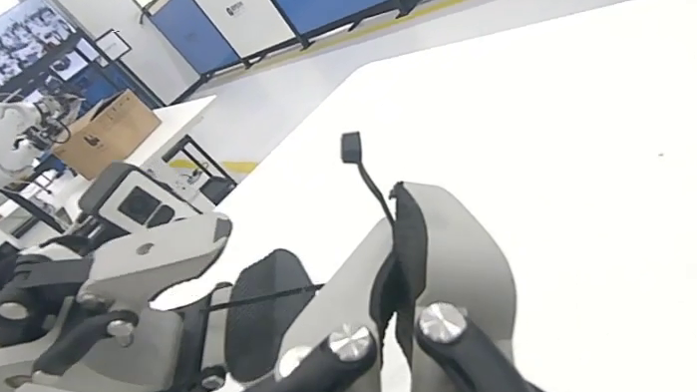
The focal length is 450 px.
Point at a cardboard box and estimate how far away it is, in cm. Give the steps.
Position in the image: (104, 136)
Edges: (72, 168), (139, 99)
Apparent size = sqrt((139 - 72)**2 + (168 - 99)**2) = 96 px
Actual size ~ 33.9 cm
Distance = focal length * actual size / apparent size = 450 * 33.9 / 96 = 158.9 cm
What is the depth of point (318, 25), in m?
3.398
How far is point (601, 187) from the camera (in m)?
0.297
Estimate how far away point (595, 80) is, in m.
0.378
